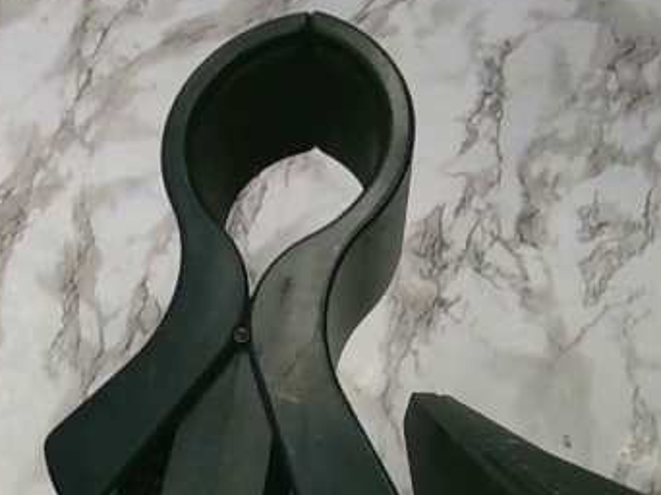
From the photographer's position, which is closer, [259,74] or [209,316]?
[209,316]

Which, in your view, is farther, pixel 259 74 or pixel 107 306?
pixel 107 306

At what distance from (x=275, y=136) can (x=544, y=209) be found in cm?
33.4

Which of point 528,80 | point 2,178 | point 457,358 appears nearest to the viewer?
point 457,358

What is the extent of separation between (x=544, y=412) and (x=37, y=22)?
454 millimetres

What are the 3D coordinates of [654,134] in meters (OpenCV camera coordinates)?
(0.193, -0.066, 0.494)

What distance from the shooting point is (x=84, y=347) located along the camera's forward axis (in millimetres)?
419

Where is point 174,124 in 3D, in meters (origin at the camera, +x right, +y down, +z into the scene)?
(-0.028, -0.022, 0.137)

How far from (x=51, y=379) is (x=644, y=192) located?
359mm

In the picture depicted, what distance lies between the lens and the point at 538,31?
545 millimetres

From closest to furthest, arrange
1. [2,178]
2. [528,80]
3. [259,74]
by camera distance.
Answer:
[259,74]
[2,178]
[528,80]

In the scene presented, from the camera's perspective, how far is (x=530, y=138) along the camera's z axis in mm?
494

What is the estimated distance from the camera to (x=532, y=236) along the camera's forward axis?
45.5 centimetres

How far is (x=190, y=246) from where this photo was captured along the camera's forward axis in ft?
0.414

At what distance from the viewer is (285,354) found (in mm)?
117

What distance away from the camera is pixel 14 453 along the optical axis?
38.4cm

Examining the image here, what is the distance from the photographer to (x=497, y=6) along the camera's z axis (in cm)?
55.9

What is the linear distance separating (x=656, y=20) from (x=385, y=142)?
1.543 ft

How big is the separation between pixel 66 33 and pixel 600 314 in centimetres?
41.6

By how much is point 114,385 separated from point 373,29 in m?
0.470

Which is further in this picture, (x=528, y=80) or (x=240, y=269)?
(x=528, y=80)

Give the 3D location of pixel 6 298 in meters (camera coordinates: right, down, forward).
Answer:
(-0.196, 0.030, 0.438)

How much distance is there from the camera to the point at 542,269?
44.3 centimetres
